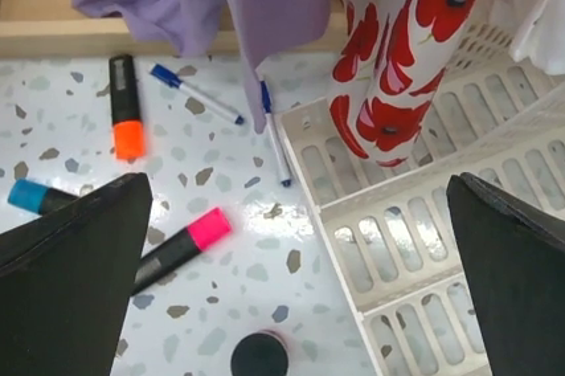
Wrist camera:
> If you ran np.fliplr on the photo, which side would the blue-capped black marker @ (160,70) appear on, left or right?
right
> Which direction in the camera image, right or left, would you advise sending the gripper so it ends up nearer the orange highlighter @ (127,127)?
left
